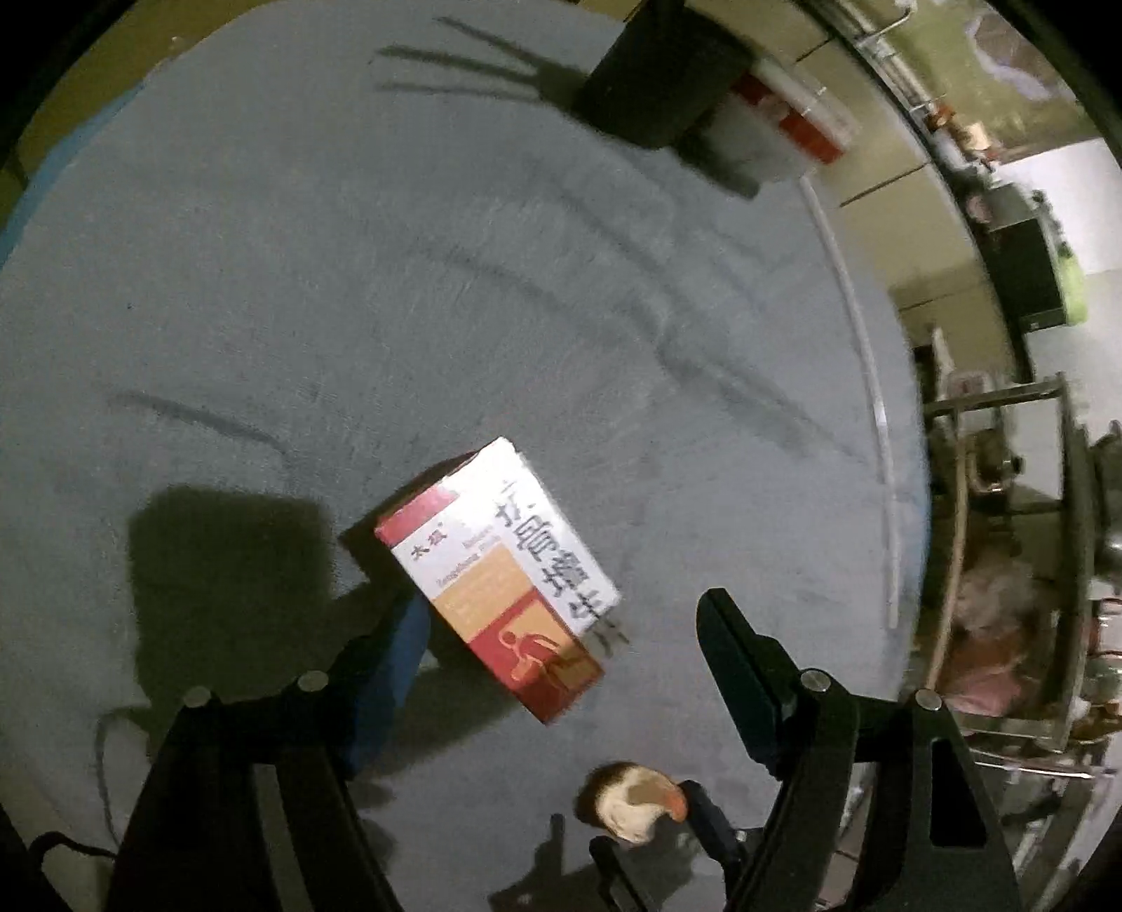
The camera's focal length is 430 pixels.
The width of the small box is 4.4 cm.
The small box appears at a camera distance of 11.4 cm.
